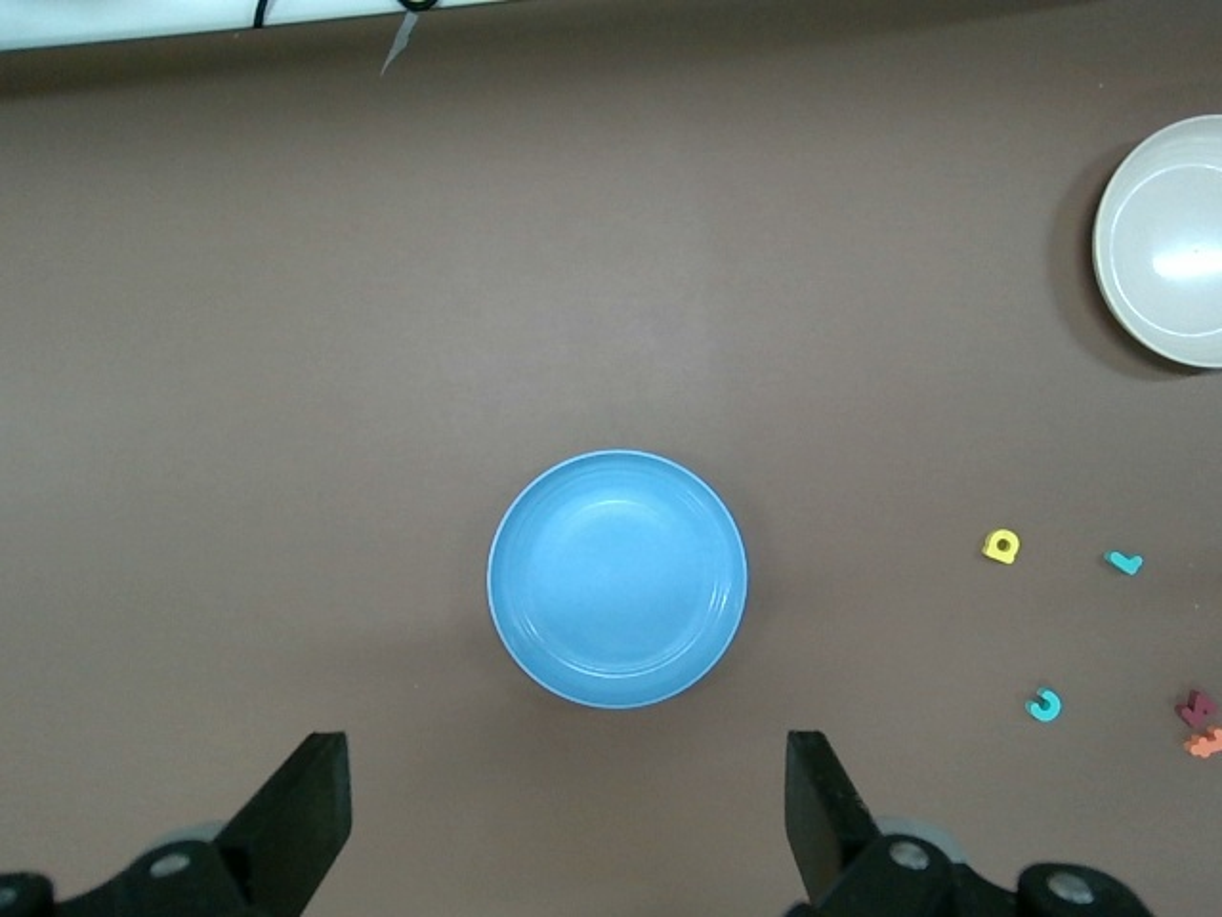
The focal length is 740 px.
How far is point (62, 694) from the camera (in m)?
0.571
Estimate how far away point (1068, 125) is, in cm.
59.2
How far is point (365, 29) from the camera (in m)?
0.572
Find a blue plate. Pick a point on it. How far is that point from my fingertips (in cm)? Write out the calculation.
Where the fingertips would meet: pixel (570, 746), depth ≈ 16.4 cm
Blue plate: pixel (617, 564), depth ≈ 58.0 cm
Ahead = object depth - fingertip depth = 58.0 - 16.4 = 41.6 cm
Right of the fingertips ≈ 1.1 cm
Down from the fingertips ≈ 1.4 cm
Straight-line distance = √(ahead² + right² + down²) = √(41.6² + 1.1² + 1.4²) = 41.6 cm
